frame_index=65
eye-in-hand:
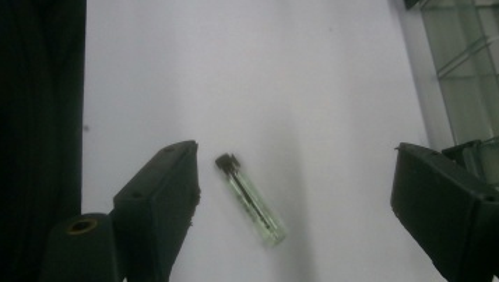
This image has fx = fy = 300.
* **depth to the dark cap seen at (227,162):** 163 mm.
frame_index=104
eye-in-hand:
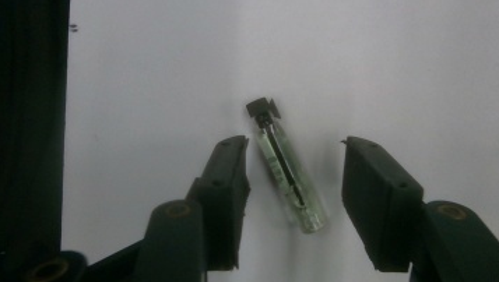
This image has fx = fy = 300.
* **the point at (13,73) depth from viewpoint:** 123 mm.
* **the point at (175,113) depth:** 119 mm.
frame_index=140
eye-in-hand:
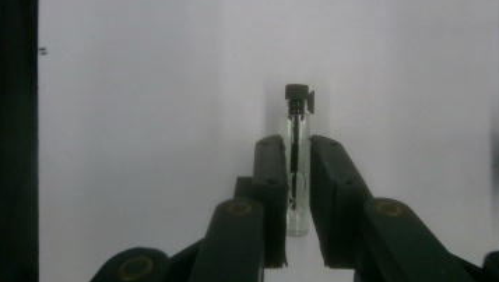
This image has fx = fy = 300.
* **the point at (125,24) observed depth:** 126 mm.
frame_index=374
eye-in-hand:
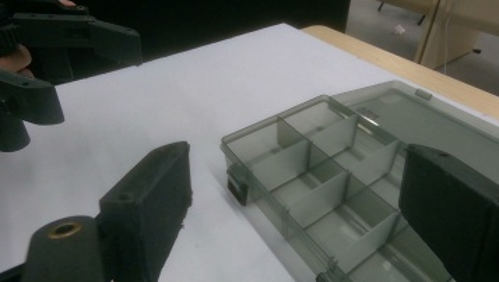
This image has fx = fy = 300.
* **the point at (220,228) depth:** 256 mm.
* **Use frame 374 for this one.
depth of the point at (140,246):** 64 mm.
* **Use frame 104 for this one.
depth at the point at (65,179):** 124 mm.
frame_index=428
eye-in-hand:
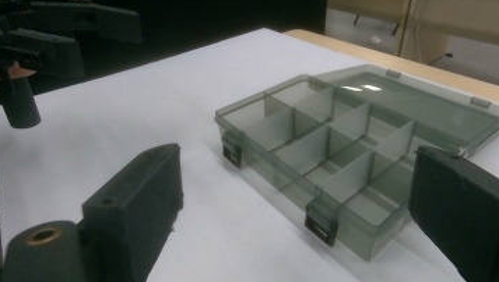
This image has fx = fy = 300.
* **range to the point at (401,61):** 526 mm.
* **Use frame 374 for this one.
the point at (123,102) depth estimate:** 413 mm.
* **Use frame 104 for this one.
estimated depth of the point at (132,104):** 120 mm.
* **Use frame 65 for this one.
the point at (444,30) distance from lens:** 167 mm.
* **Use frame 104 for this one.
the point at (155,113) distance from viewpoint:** 120 mm.
